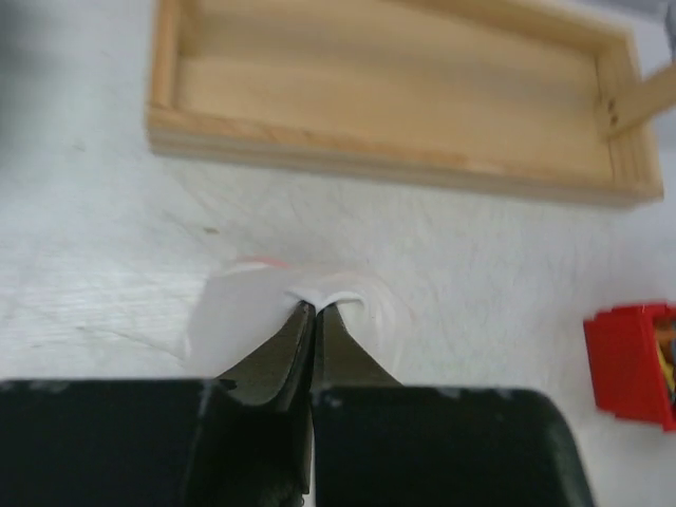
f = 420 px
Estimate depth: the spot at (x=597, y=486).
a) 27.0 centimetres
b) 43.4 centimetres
b
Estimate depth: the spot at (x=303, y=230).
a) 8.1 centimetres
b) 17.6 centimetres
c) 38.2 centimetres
c
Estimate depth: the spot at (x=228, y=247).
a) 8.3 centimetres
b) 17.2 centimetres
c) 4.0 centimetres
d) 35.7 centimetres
d
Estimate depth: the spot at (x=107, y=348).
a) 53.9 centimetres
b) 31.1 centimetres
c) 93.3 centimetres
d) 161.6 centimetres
b
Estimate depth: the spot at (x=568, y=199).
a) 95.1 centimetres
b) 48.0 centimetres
b
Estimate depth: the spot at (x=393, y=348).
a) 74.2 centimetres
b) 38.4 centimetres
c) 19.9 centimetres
b
